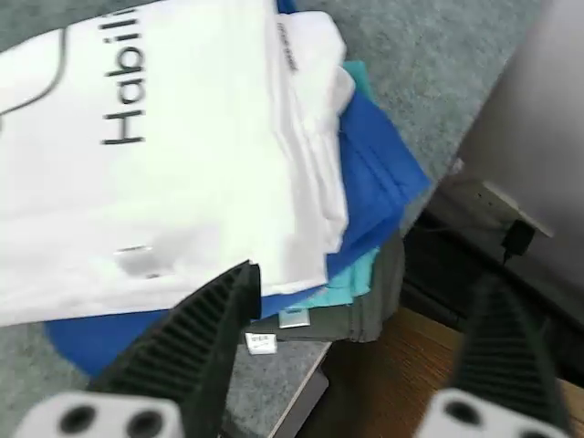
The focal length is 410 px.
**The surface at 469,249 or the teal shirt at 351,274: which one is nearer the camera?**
The teal shirt at 351,274.

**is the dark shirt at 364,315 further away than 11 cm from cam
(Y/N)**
Y.

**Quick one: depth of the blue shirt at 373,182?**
21.4 cm.

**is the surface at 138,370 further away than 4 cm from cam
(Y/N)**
Y.

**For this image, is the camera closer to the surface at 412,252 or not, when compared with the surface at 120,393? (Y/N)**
N.

